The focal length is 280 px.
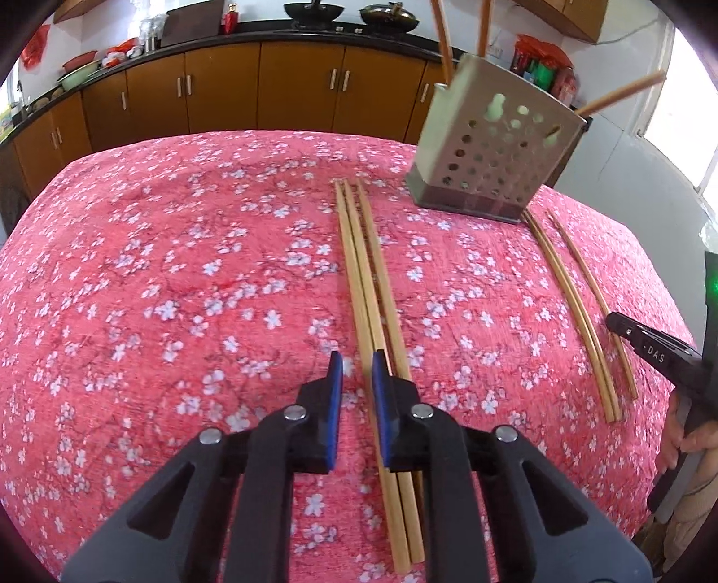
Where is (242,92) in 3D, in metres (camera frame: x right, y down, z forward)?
(-0.550, -0.956, 0.973)

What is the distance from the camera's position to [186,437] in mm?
97

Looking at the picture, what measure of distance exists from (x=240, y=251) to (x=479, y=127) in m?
0.199

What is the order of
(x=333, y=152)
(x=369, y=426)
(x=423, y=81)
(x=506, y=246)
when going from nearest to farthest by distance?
(x=369, y=426) → (x=506, y=246) → (x=333, y=152) → (x=423, y=81)

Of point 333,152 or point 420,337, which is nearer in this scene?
point 420,337

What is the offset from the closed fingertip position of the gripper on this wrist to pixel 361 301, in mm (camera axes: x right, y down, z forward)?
(2, -30, 27)

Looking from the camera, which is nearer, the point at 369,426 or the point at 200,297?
the point at 369,426

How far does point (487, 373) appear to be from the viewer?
0.476 feet

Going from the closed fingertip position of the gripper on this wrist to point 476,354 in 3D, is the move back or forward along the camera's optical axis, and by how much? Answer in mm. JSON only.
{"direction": "forward", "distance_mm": 21}

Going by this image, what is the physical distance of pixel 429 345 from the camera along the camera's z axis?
15.1 centimetres

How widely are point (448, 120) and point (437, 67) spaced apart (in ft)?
4.145

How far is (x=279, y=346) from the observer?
135 millimetres

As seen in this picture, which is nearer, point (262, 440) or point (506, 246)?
point (262, 440)

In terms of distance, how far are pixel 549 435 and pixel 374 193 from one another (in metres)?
0.234

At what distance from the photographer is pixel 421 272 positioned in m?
0.185

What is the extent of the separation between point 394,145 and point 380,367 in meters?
0.296

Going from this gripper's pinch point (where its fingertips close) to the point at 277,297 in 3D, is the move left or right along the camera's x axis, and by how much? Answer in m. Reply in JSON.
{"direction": "left", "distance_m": 0.045}

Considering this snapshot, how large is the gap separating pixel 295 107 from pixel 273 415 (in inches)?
55.44

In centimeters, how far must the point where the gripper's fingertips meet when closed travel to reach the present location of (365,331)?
2.2

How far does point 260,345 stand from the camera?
133mm

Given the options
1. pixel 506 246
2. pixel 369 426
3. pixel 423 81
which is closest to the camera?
pixel 369 426

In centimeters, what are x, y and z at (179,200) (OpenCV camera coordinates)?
(-15.0, -7.8, 18.8)

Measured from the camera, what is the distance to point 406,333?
0.503 feet

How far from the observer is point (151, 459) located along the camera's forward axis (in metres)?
0.084

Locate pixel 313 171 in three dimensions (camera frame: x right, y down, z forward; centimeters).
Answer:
(-4.1, -11.3, 23.7)

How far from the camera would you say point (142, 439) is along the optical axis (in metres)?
0.088
